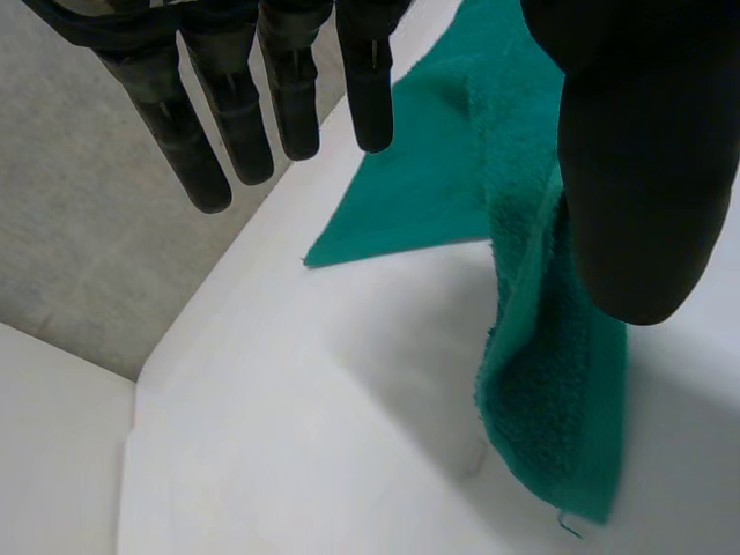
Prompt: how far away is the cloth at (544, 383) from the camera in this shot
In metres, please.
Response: 0.165

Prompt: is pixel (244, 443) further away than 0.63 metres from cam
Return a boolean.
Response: false

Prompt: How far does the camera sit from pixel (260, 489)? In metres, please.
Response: 0.269

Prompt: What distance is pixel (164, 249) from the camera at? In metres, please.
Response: 0.643

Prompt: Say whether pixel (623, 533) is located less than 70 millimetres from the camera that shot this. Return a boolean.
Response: false

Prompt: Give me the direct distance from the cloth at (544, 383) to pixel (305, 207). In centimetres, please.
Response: 38.8

